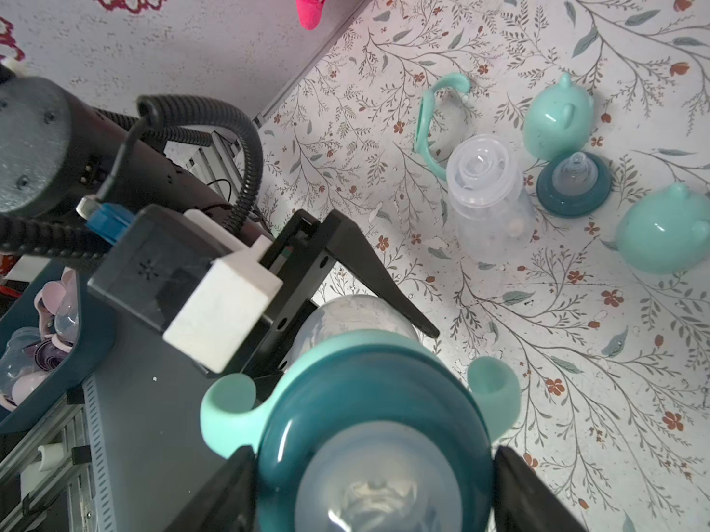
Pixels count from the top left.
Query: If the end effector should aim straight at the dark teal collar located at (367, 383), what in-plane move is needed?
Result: left: 0.1 in, up: 1.2 in
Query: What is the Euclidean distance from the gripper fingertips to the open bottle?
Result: around 8.0 in
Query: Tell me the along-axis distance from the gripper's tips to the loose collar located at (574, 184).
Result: around 10.5 in
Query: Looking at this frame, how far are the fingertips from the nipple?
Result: around 0.9 in
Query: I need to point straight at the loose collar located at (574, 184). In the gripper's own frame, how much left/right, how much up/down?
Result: right: 7.7 in, up: 1.0 in
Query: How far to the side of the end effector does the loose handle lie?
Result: right: 2.2 in
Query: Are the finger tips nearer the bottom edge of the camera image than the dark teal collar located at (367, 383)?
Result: yes
